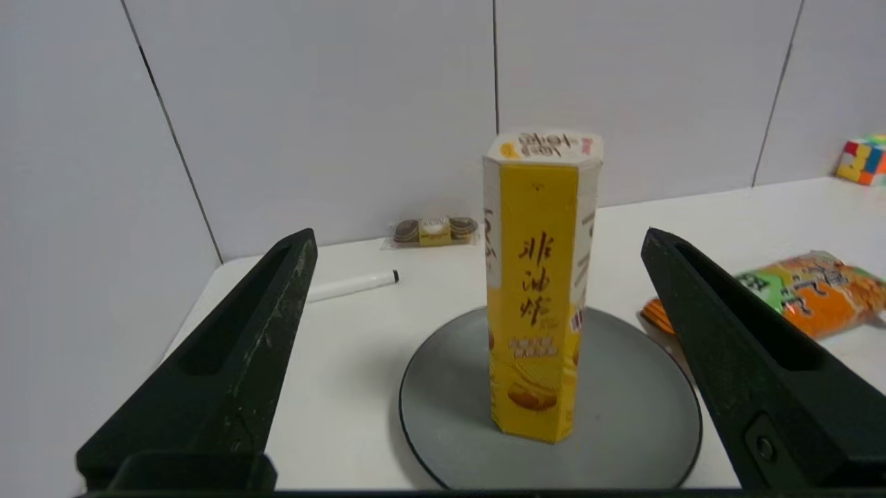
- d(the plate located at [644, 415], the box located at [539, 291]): 159 millimeters
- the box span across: 57 millimeters
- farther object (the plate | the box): The plate
